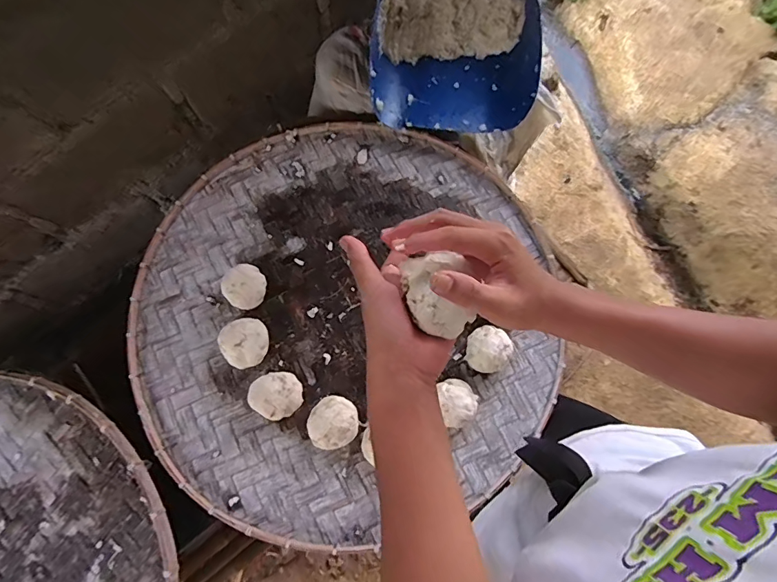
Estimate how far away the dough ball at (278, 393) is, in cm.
71.2
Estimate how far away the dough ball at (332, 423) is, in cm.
69.7
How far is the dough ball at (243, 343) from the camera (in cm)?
74.2
